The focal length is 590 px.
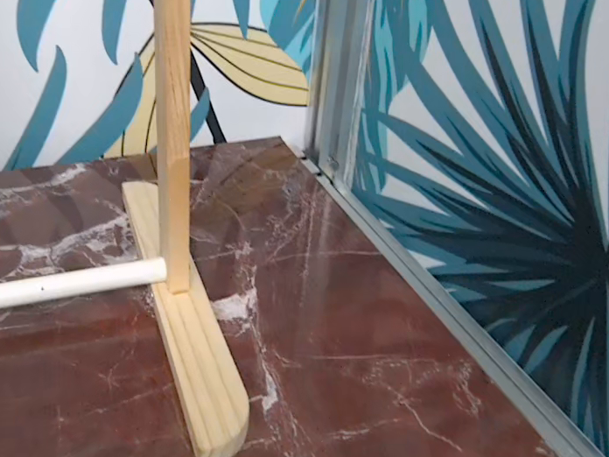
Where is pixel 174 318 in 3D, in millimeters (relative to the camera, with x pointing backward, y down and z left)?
(-316, 45, 73)

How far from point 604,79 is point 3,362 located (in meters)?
0.335

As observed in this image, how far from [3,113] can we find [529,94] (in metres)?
0.374

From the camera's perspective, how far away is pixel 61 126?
46.1 cm

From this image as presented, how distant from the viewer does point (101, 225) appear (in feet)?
1.306

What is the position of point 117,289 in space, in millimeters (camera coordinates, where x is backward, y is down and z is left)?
(-345, 34, 115)

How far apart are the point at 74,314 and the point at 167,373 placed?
0.229 ft

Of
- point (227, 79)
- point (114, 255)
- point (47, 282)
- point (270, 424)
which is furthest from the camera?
point (227, 79)

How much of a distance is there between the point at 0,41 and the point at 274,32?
226mm

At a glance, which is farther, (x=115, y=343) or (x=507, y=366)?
(x=507, y=366)

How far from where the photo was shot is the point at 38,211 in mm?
402

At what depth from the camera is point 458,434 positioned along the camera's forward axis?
29.8 cm

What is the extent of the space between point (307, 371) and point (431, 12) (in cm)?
25.5

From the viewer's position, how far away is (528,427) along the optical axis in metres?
0.308

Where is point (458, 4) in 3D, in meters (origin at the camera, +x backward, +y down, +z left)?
(-0.408, -0.138, -0.096)

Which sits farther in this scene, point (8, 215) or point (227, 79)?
point (227, 79)

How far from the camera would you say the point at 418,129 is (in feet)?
1.531

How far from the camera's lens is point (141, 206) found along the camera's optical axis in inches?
15.77

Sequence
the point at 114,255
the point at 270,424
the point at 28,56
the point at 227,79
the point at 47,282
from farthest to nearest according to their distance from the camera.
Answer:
the point at 227,79, the point at 28,56, the point at 114,255, the point at 47,282, the point at 270,424

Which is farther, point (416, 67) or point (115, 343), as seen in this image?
point (416, 67)

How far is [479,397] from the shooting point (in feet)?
1.044

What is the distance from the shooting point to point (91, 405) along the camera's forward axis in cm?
27.8

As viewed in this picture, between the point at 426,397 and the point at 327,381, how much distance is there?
1.92 inches
